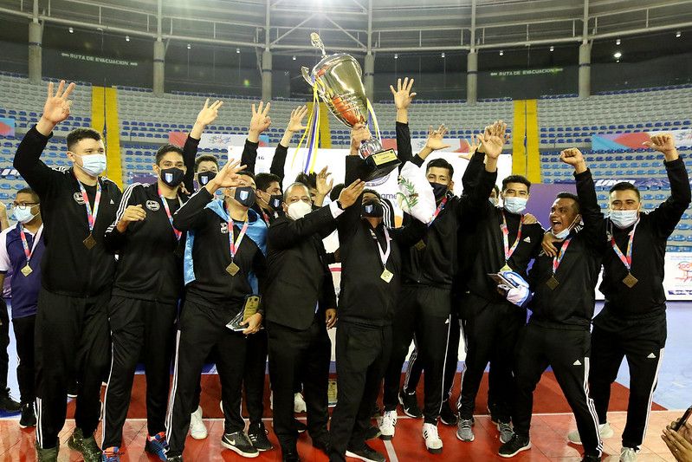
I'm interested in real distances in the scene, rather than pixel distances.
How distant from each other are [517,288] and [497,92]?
1941cm

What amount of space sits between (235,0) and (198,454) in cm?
1985

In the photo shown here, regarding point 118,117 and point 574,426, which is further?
point 118,117

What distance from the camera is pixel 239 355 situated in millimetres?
3391

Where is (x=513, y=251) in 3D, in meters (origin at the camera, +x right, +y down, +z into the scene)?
(1.26, 0.16, 3.74)

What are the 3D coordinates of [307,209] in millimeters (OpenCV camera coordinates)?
(-260, -145, 3316)

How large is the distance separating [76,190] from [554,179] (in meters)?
17.5

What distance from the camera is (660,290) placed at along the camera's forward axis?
3426 mm

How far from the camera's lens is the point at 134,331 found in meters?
3.11

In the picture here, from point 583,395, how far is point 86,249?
3313 mm

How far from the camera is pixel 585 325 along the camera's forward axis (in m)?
3.34

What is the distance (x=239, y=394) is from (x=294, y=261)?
42.8 inches

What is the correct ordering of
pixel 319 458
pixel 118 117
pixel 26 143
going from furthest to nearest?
pixel 118 117
pixel 319 458
pixel 26 143

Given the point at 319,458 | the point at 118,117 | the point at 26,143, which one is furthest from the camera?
the point at 118,117

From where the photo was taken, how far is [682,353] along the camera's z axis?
6672 millimetres

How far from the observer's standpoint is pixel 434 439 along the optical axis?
3.57 metres

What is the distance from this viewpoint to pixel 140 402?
4465 mm

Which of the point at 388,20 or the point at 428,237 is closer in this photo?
the point at 428,237

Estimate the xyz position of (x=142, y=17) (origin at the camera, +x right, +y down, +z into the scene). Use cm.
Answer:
(-819, -857, 1997)

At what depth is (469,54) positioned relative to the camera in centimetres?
2014

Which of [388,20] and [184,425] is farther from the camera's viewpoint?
[388,20]

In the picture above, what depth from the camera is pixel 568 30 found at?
65.2 feet

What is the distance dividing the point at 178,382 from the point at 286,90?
1938 centimetres
